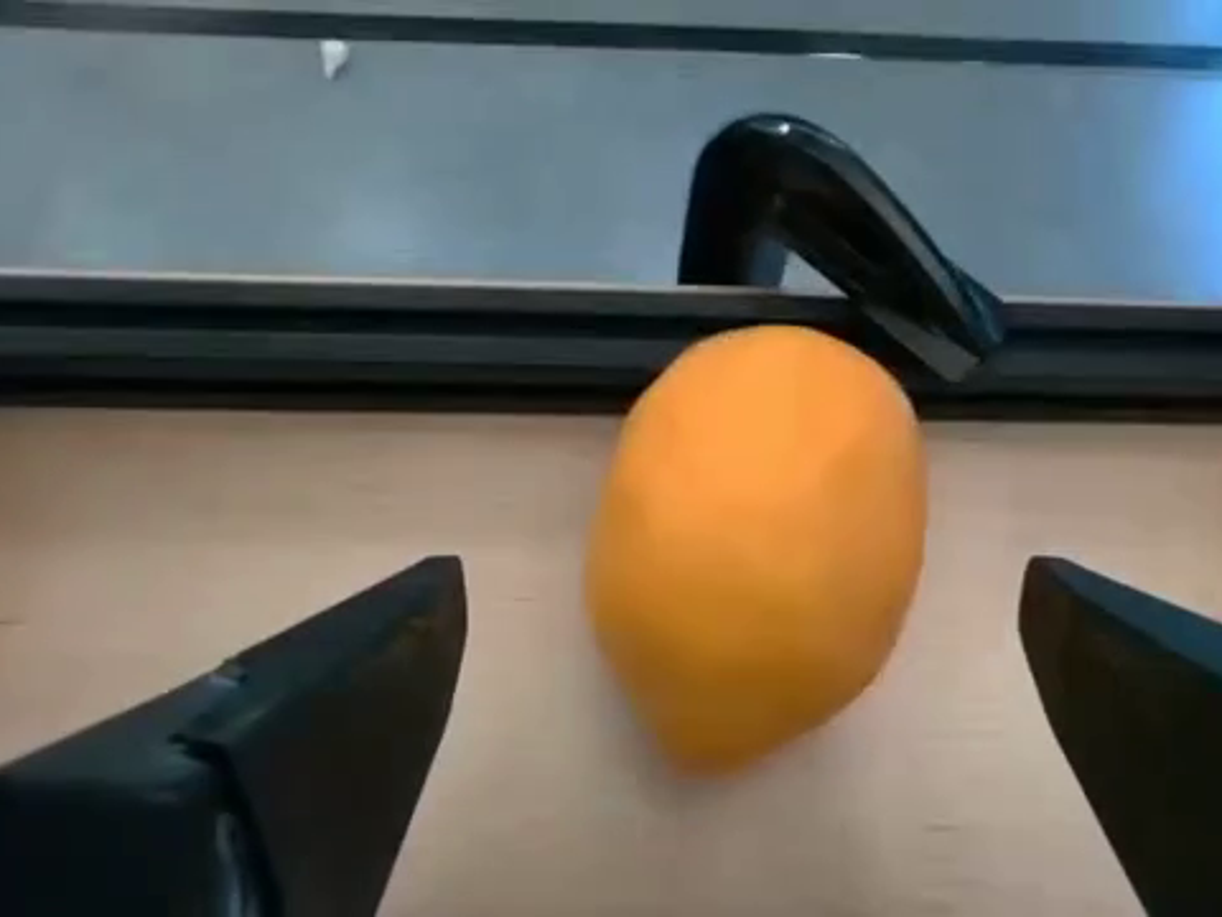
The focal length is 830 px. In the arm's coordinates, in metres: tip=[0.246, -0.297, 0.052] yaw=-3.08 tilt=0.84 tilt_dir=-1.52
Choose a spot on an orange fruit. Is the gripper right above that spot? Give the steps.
Orange fruit: pixel (757, 533)
Spot straight below the gripper: (745, 632)
Offset right in the image ≈ 0.002 m
Offset up in the image ≈ 0.014 m
Image right, in the arm's axes = (cos(yaw), sin(yaw)) = (cos(-3.08), sin(-3.08)) = (-0.998, -0.062)
Image up, in the arm's axes = (-sin(yaw), cos(yaw)) = (0.062, -0.998)
Move = offset right * image right + offset up * image up = 0.002 * (-0.998, -0.062) + 0.014 * (0.062, -0.998) = (-0.001, -0.014) m
New position = tip + move = (0.246, -0.297) + (-0.001, -0.014) = (0.245, -0.311) m
Length of the move = sqrt((-0.001)^2 + (-0.014)^2) = 0.014 m
Lined up (within 0.02 m)? 0.014 < 0.02, so yes
